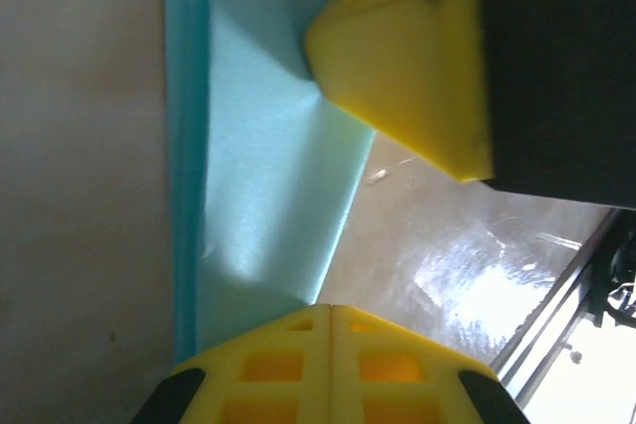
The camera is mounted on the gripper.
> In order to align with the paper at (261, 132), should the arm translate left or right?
left
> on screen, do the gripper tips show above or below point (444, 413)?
above
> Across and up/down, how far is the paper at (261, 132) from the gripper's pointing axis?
left: 1.3 cm and up: 4.5 cm
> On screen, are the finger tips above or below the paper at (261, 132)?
below
